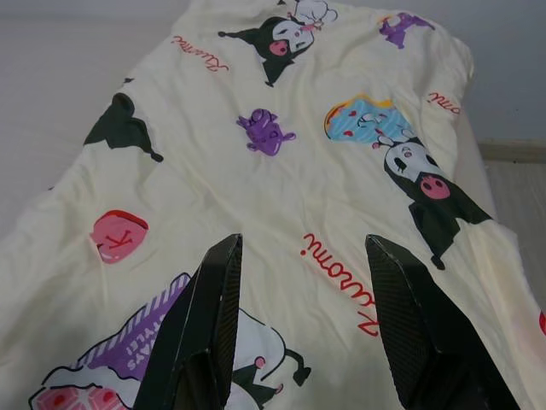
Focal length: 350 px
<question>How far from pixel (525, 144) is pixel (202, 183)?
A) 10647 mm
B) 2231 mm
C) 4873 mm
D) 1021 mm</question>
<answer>D</answer>
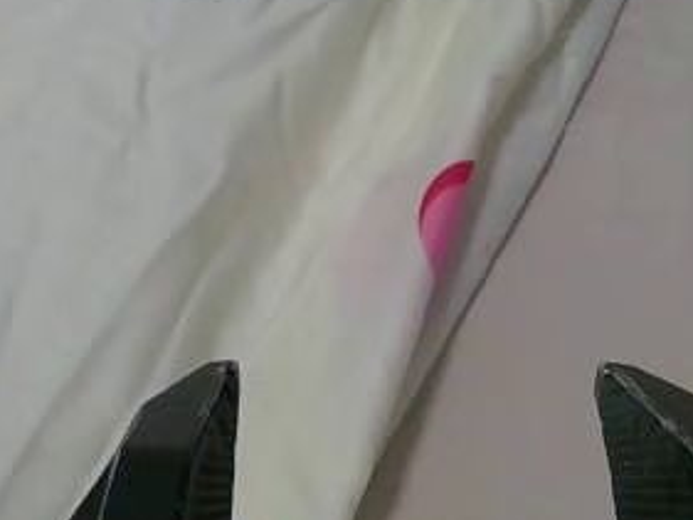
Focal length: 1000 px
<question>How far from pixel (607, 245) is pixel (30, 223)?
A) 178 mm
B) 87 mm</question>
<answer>A</answer>
